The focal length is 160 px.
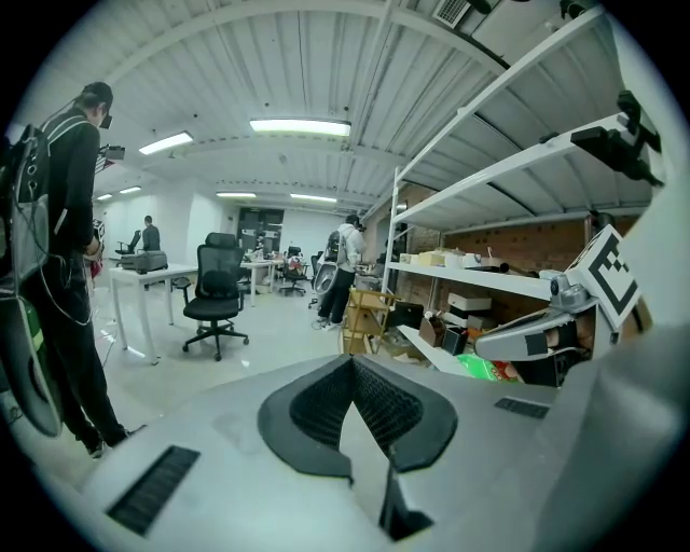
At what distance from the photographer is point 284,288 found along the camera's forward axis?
3594 mm

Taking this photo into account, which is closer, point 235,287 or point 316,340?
point 235,287

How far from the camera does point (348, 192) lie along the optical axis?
419.9cm

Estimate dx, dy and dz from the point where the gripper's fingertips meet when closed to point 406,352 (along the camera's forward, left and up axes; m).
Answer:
(1.069, -0.443, -0.552)

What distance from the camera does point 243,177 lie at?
3.13 meters

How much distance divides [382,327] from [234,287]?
1.53 m

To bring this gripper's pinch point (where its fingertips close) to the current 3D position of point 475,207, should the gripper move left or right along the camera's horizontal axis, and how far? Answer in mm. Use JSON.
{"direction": "right", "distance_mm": 817}

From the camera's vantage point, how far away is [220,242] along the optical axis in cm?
148.8

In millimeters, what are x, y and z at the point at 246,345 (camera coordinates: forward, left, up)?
(1422, 1048, -714)

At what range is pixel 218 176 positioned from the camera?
285.5 centimetres

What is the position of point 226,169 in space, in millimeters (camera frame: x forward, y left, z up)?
(2680, 2661, 2294)

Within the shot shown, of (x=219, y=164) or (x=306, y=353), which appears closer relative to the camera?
(x=306, y=353)

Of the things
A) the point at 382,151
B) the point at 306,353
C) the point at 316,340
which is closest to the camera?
the point at 306,353

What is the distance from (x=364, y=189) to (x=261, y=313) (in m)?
3.75

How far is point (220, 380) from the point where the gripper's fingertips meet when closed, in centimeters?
144.4

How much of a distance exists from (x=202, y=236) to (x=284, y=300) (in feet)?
9.39

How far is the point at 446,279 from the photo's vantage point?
5.059ft

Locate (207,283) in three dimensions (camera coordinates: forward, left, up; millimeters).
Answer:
(1377, 1470, -80)

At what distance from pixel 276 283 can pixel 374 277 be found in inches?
100.69

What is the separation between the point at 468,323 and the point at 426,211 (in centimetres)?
80.9

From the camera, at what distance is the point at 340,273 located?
2.31 metres

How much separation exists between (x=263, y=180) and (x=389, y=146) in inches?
120.25

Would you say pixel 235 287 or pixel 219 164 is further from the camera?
pixel 219 164

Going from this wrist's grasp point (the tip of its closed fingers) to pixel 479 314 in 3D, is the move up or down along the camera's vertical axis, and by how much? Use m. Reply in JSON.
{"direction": "down", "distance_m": 0.198}

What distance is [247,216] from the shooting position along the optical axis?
4.37 metres

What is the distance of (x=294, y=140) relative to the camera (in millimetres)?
2125

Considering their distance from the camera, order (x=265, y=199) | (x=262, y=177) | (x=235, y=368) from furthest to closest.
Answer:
(x=265, y=199)
(x=262, y=177)
(x=235, y=368)
